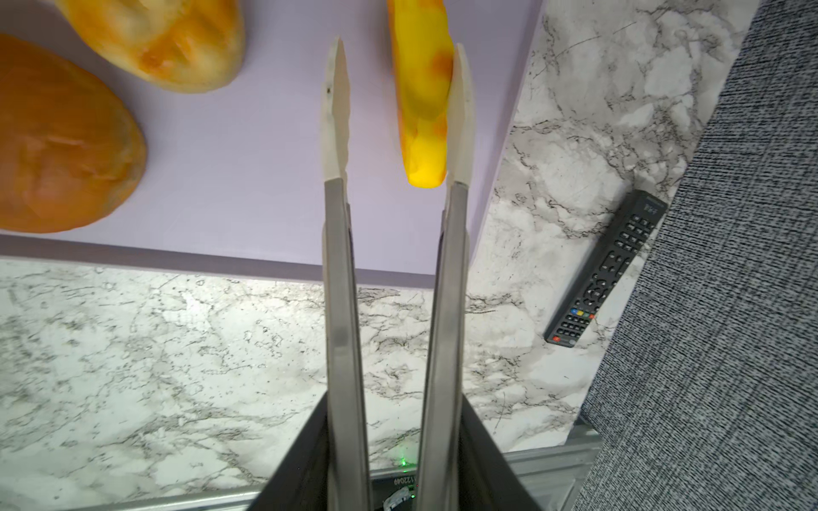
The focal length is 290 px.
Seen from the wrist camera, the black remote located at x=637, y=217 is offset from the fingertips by 239 mm to the right.
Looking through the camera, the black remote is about 280 mm away.
